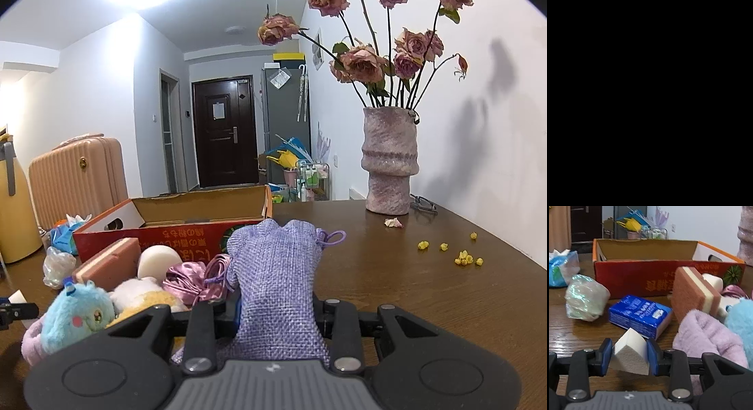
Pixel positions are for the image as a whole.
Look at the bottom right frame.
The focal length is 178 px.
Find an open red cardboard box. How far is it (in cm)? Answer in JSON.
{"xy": [654, 273], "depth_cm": 30.8}
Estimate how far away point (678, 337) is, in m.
0.174
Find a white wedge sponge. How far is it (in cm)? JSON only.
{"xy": [630, 354], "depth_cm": 13.1}
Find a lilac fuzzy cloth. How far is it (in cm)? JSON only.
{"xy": [707, 340], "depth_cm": 14.9}
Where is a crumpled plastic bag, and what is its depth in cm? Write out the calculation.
Position in the image: (586, 299)
Opposite edges: (565, 291), (605, 308)
Size in pixels = sqrt((605 - 565)^2 + (308 - 291)^2) = 43 px
True size: about 6.2 cm
Depth = focal length * true size / size in pixels = 178 * 6.2 / 43 = 25.7 cm
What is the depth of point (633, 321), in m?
0.230
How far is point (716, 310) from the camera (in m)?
0.204
